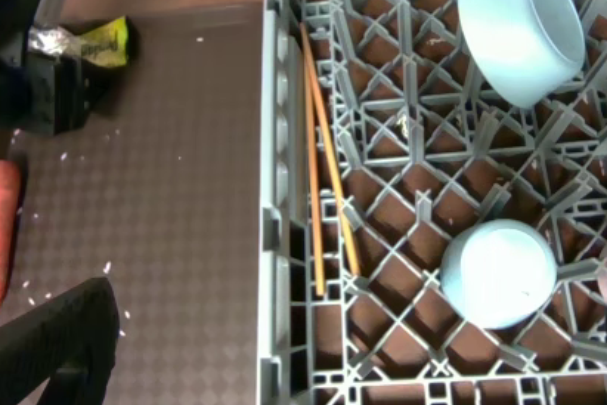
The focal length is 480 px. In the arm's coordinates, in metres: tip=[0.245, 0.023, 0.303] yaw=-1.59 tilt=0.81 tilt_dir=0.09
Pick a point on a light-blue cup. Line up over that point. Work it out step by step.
Light-blue cup: pixel (520, 22)
Spot straight below the gripper: (409, 326)
Error right in the image ≈ 0.086 m
Error up in the image ≈ 0.197 m
Image right, in the arm's axes = (cos(yaw), sin(yaw)) = (cos(-1.59), sin(-1.59)) = (-0.019, -1.000)
Image up, in the arm's axes = (-sin(yaw), cos(yaw)) = (1.000, -0.019)
Move = error right × image right + error up × image up = 0.086 × (-0.019, -1.000) + 0.197 × (1.000, -0.019) = (0.195, -0.090) m
New position = tip + move = (0.245, 0.023) + (0.195, -0.090) = (0.440, -0.067) m
Distance to move = √(0.195² + (-0.090)²) = 0.215 m
Lined up before moving (within 0.02 m)? 0.215 ≥ 0.02, so no
